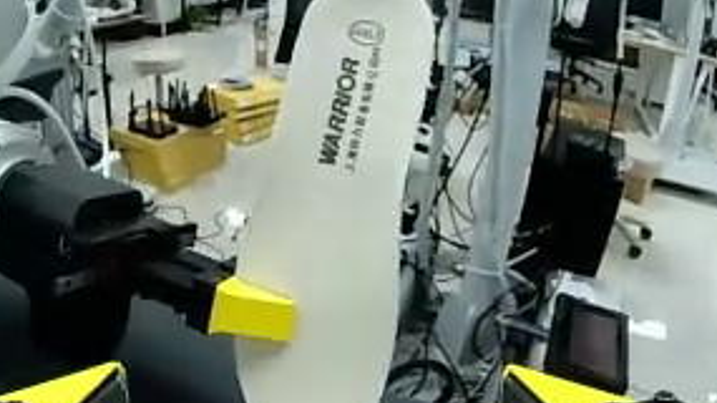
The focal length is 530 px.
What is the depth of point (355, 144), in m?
0.241
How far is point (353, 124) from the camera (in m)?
0.242
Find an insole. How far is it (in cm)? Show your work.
Position in the image: (325, 217)
Endpoints: (255, 205), (397, 223)
Size in the image = √((397 - 255)² + (223 - 205)²) = 143 px
True size ≈ 6.8 cm
Depth = focal length × true size / size in the image = 530 × 6.8 / 143 = 25.2 cm
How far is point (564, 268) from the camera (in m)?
1.336
